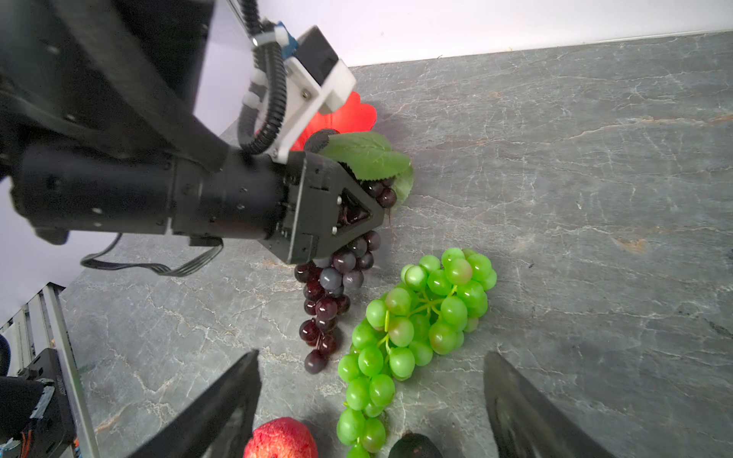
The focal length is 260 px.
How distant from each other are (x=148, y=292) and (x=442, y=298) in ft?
1.490

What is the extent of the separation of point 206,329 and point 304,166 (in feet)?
0.930

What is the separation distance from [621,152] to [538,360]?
0.710 ft

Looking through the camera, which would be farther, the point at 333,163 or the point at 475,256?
the point at 475,256

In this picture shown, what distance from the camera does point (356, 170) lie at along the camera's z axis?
7.66 inches

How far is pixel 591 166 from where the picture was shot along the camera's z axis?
259mm

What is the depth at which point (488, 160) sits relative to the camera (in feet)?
1.013

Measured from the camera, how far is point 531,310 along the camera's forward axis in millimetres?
209

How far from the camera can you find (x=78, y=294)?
1.555 ft

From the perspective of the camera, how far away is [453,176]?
315 millimetres

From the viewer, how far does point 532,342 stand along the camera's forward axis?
0.197 meters

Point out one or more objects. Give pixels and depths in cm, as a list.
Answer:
- apple (282, 438): 17.9 cm

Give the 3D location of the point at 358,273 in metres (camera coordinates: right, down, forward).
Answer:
(-0.010, 0.042, 0.222)

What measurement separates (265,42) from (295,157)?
65mm

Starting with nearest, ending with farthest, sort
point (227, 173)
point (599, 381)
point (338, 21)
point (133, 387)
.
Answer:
point (227, 173)
point (599, 381)
point (133, 387)
point (338, 21)

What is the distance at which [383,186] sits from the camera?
22.6 cm

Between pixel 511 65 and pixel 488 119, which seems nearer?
pixel 488 119

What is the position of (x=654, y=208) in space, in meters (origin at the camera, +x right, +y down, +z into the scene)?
(0.243, -0.010, 0.218)
